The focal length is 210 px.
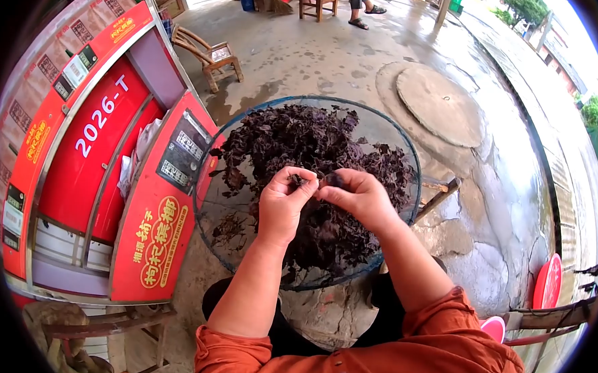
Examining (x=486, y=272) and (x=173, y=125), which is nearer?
(x=173, y=125)

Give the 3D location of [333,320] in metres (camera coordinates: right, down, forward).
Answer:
(0.145, 0.585, 0.756)

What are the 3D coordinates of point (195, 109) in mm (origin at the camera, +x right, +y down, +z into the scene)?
(-476, -344, 818)

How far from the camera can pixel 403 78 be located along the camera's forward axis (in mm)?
1275

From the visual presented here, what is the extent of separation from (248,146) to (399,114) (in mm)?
1058

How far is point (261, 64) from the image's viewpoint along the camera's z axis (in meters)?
1.40

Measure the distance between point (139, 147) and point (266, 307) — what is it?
2.719ft

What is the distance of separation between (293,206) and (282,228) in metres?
0.04

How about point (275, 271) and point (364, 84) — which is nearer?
point (275, 271)

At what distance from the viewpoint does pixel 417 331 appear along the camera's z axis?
26.6 centimetres

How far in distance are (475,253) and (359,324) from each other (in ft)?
2.68

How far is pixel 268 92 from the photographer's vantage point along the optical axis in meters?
1.25

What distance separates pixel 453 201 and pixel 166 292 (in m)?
1.58

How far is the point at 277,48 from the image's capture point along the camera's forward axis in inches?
59.21

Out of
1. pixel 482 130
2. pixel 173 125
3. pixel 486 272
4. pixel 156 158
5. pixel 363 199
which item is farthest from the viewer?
pixel 482 130

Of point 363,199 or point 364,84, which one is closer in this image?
point 363,199

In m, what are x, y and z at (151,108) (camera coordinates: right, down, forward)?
(-0.757, -0.388, 0.803)

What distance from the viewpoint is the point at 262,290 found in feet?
0.96

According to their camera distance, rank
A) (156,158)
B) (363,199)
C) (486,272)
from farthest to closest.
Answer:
(486,272), (156,158), (363,199)

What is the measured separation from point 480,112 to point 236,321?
85.75 inches

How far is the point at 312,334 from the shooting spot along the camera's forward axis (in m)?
0.73

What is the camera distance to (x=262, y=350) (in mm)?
270

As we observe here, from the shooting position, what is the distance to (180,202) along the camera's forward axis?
2.621 feet
